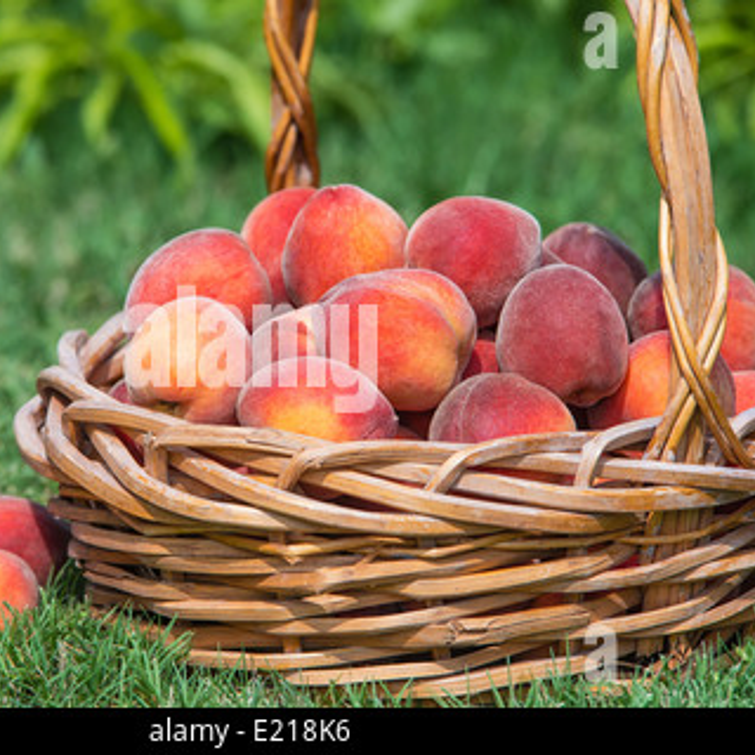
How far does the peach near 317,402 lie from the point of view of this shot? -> 88.4 centimeters.
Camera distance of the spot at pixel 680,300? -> 84.1 centimeters.
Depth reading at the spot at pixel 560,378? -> 91.3 centimeters.
